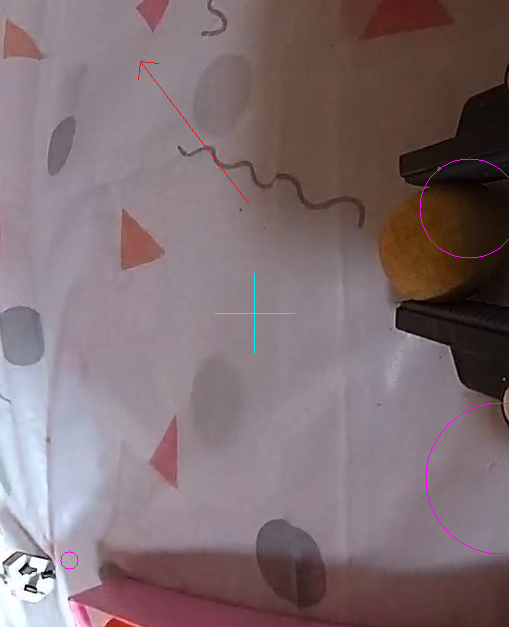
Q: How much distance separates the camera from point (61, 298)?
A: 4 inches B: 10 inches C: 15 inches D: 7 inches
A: B
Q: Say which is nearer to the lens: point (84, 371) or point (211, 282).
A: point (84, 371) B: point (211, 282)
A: B
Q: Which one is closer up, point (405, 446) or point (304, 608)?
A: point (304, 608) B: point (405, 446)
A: B
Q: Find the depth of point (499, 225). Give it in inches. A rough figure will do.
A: 4 inches
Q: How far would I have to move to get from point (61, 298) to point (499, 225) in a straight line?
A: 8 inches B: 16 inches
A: A
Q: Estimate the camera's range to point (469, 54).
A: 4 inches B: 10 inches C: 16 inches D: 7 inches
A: A
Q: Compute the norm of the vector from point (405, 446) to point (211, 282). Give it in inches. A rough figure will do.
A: 3 inches
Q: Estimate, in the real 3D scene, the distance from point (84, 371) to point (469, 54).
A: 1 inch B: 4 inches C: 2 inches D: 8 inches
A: D
